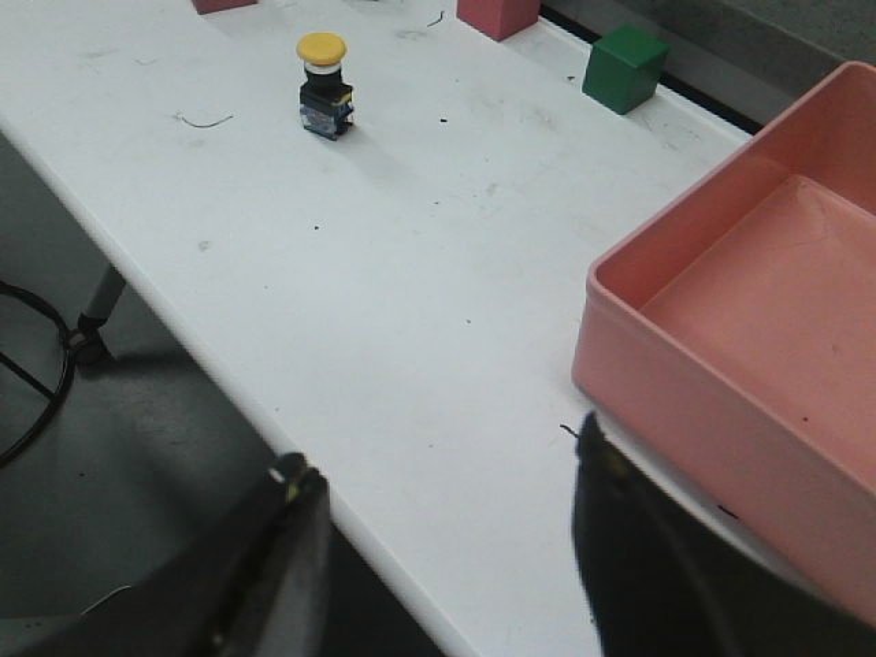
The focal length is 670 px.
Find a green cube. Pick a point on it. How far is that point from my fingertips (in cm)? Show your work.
Where the fingertips would meet: at (451, 497), depth ~ 11.7 cm
Green cube: at (627, 58), depth ~ 57.0 cm
Ahead = object depth - fingertip depth = 57.0 - 11.7 = 45.3 cm
Right of the fingertips ~ 16.0 cm
Down from the fingertips ~ -24.5 cm
Distance = sqrt(ahead**2 + right**2 + down**2) = sqrt(45.3**2 + 16.0**2 + (-24.5)**2) = 53.9 cm
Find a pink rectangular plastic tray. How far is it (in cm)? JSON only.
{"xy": [728, 338], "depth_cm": 45.5}
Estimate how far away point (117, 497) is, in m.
1.103
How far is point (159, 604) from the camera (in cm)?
7.1
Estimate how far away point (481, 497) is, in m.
0.387
